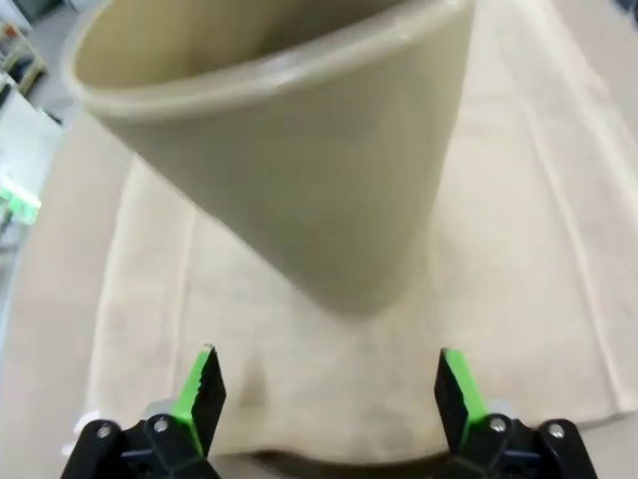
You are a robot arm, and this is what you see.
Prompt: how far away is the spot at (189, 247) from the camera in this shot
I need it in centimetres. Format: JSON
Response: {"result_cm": 22.4}

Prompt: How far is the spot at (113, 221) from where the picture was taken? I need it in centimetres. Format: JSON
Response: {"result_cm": 25.7}

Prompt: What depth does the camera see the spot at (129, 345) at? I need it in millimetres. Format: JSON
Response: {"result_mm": 209}

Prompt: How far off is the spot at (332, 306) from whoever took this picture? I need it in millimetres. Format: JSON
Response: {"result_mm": 175}

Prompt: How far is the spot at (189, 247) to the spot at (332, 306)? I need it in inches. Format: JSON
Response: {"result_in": 3.9}

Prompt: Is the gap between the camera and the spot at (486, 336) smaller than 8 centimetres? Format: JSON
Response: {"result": false}

